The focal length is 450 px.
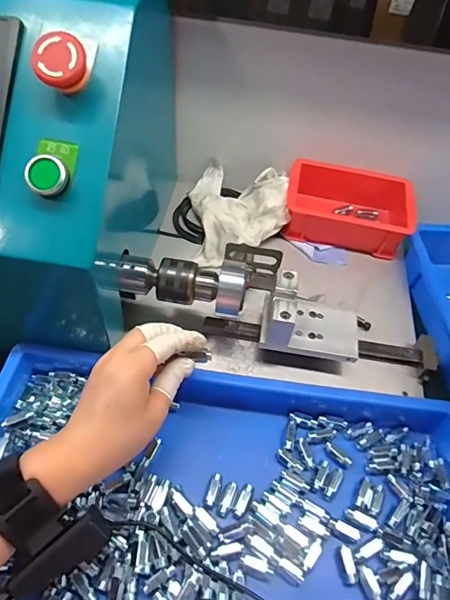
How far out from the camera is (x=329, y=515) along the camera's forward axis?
0.386 m

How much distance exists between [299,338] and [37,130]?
28.6cm

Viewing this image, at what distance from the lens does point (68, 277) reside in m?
0.479

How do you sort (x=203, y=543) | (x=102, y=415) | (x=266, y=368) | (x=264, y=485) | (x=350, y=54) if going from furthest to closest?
1. (x=350, y=54)
2. (x=266, y=368)
3. (x=264, y=485)
4. (x=203, y=543)
5. (x=102, y=415)

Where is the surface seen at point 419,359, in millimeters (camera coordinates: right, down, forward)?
(194, 59, 454)

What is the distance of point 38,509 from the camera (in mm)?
302

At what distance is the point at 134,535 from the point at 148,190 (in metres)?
0.400

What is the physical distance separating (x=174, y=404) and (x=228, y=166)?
328mm

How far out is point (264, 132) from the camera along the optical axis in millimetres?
576

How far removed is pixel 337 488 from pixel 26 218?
0.342m

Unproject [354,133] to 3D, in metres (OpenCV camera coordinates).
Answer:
(0.161, -0.207, 0.562)

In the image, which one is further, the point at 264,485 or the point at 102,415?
the point at 264,485

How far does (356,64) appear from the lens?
507 mm

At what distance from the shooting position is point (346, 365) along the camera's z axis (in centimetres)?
47.1

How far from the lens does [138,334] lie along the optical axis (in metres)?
0.357

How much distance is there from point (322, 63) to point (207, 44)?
131 millimetres

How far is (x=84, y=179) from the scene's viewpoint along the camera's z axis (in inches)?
13.38

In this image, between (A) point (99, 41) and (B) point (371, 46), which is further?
(B) point (371, 46)

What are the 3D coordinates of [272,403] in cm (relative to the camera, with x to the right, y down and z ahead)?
(4.7, 10.2, 44.5)

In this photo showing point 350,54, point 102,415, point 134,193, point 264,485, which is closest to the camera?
point 102,415

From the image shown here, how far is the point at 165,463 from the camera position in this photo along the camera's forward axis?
406mm

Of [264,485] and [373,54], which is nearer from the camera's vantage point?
[264,485]

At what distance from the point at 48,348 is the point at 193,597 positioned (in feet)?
0.837
